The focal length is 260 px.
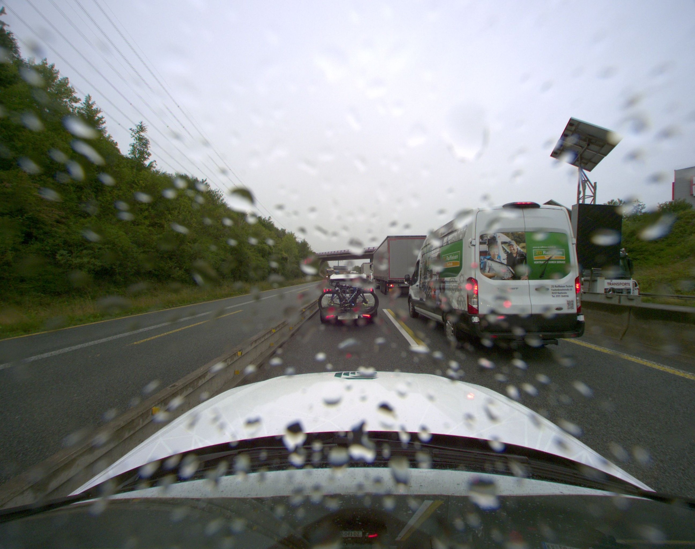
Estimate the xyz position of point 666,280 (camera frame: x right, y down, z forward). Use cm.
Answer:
(2909, 66, 2408)

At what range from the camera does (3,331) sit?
6.98 feet

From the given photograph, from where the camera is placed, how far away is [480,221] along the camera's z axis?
4554mm

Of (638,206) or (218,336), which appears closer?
(218,336)

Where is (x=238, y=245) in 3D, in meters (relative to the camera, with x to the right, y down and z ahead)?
(-12.42, -2.96, 28.45)

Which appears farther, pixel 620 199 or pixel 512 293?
pixel 620 199

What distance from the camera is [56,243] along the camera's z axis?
37.1 ft

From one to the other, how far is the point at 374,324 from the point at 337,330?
1.05 metres

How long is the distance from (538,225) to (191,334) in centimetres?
810

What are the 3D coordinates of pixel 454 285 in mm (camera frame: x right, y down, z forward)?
(2035, 249, 5169)

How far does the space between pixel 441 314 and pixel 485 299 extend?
1.36m

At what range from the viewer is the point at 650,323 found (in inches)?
214

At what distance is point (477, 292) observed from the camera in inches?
178

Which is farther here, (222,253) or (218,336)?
(222,253)

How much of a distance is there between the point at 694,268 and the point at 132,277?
45.6 m

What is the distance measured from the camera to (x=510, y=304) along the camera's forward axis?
436cm

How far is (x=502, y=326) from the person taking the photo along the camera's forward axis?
4323 mm

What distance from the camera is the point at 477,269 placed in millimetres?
4507

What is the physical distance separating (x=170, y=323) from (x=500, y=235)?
9.77 m

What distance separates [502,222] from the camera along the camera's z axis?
14.7ft

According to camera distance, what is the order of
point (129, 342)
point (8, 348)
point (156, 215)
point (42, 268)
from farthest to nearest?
point (156, 215) → point (42, 268) → point (129, 342) → point (8, 348)

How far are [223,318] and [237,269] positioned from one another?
2175 centimetres

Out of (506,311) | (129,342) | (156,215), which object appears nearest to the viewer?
(506,311)
